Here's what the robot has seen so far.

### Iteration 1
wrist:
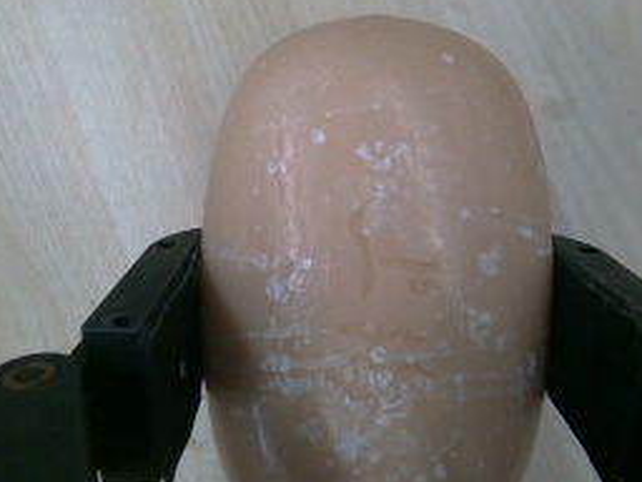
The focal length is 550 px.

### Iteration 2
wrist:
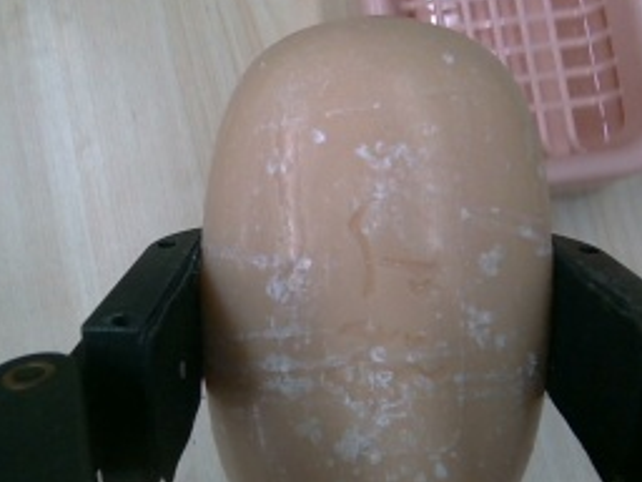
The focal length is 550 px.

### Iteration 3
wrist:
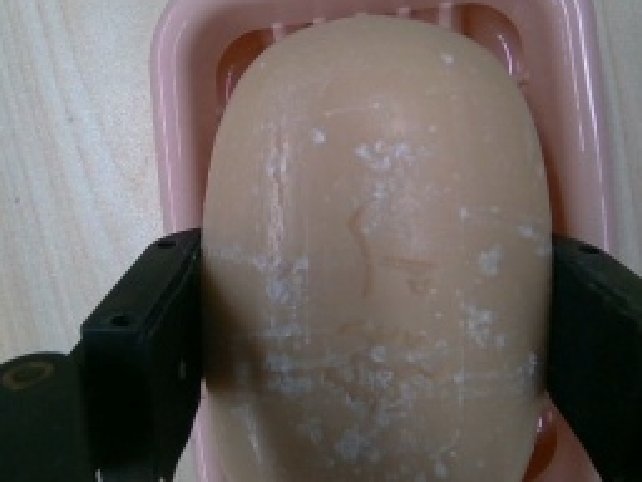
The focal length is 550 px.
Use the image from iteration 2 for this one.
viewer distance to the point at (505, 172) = 77 mm
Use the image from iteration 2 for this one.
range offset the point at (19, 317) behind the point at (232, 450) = 100 mm
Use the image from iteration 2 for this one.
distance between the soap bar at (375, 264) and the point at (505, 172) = 24 mm
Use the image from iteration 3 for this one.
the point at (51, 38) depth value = 139 mm
